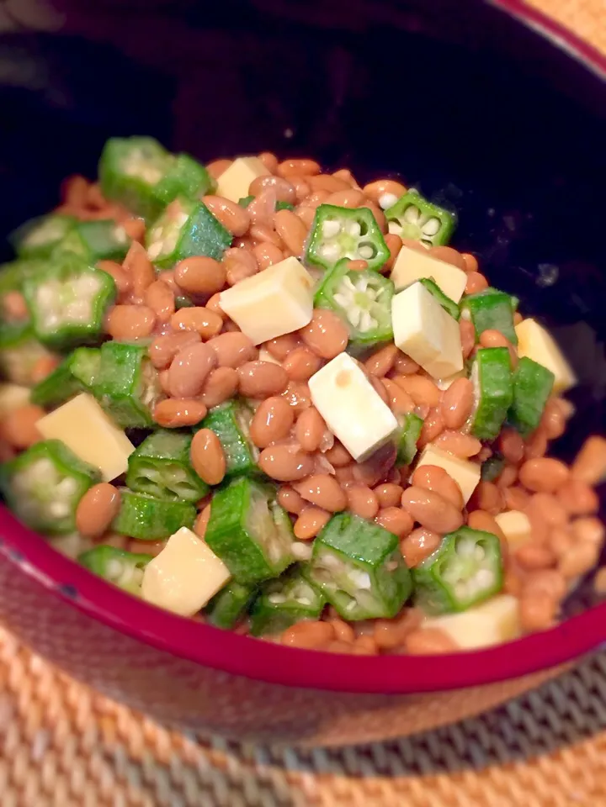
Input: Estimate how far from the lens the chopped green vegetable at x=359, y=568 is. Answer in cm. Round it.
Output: 20 centimeters
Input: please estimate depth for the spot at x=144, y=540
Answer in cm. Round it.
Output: 21 centimeters
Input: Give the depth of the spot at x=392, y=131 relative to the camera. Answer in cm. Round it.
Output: 24 centimeters
